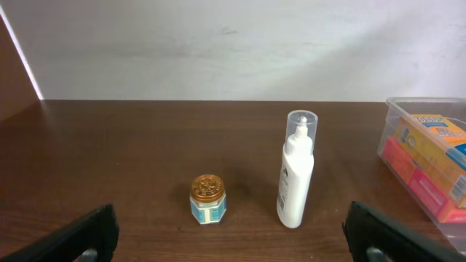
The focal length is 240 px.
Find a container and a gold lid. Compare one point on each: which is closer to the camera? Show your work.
Container: pixel (421, 151), depth ~ 31.5 cm
Gold lid: pixel (207, 190), depth ~ 27.4 cm
Compare the depths: 27.4 < 31.5
Closer: gold lid
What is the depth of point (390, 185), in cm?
34.8
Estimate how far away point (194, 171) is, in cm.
38.2
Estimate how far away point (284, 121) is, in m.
0.532
